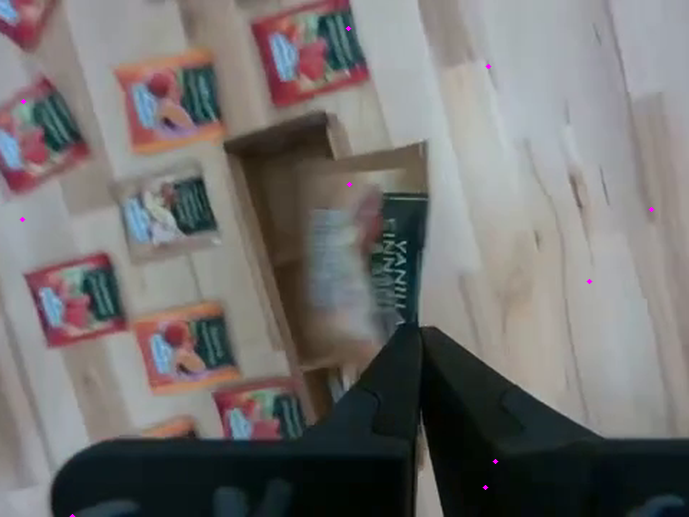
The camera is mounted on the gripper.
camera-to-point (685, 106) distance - 32 centimeters.
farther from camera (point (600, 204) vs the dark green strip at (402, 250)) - Point (600, 204).
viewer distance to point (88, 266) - 39 centimeters.
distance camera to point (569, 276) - 34 centimeters.
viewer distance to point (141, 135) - 37 centimeters.
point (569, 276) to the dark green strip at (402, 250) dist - 27 centimeters.
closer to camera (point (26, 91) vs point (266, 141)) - Point (266, 141).
